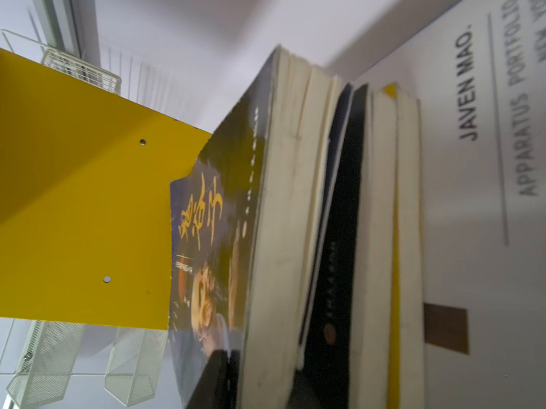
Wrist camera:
The three-part move needed to put the fingertips on the black book @ [341, 269] is 0.033 metres to the right, 0.030 metres up and 0.011 metres forward.
The big white book @ [528, 269] has a depth from the camera of 0.070 metres.
The in-plane displacement between the gripper axis and the big white book @ [528, 269] amounts to 0.075 metres to the right and 0.043 metres up.
